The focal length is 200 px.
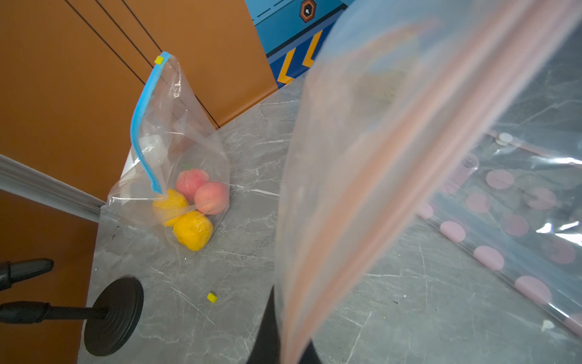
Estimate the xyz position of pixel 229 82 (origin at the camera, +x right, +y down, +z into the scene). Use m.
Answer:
(-0.144, -0.231, 0.525)

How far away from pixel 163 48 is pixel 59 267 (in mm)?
501

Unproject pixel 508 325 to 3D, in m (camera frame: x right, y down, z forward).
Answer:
(0.240, 0.148, 0.219)

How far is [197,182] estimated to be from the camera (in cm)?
40.1

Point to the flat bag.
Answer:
[466, 164]

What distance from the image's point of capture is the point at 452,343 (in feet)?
0.740

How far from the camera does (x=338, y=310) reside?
0.273 m

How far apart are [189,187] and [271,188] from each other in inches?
6.28

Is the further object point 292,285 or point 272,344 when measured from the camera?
point 292,285

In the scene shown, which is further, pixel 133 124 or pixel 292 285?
pixel 133 124

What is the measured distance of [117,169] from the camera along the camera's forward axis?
0.549 m

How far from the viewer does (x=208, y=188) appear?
1.259 feet

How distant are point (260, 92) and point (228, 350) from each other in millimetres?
544

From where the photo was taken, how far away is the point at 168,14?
1.295 ft

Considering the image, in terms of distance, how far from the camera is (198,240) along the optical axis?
35.9 cm

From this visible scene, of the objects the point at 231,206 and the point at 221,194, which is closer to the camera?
the point at 221,194

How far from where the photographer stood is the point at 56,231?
1.573 feet

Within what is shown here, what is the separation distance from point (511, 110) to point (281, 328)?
0.472m
